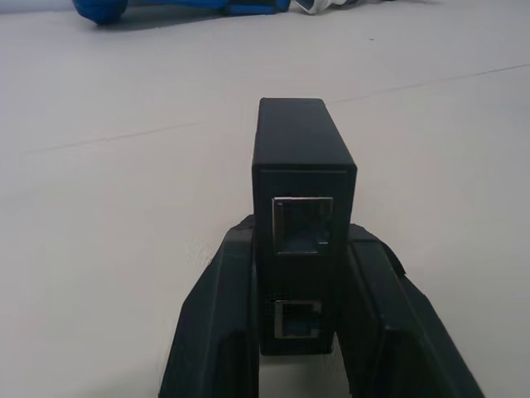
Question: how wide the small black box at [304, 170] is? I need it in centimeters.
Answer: Something like 2.0 centimeters.

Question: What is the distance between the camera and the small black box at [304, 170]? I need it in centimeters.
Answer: It's about 6.6 centimeters away.

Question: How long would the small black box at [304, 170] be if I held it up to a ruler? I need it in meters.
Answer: Around 0.075 meters long.

